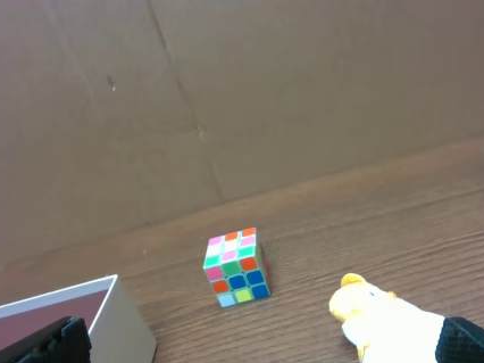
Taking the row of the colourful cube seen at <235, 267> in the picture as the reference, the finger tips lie below it.
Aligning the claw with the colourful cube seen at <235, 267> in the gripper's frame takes 24 millimeters to the left and 145 millimeters down.
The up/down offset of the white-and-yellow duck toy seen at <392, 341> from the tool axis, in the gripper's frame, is 107 millimeters down.
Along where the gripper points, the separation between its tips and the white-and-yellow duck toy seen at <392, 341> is 105 millimeters.
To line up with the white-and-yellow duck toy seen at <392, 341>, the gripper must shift right.
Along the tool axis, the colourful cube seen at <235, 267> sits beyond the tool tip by 243 millimeters.
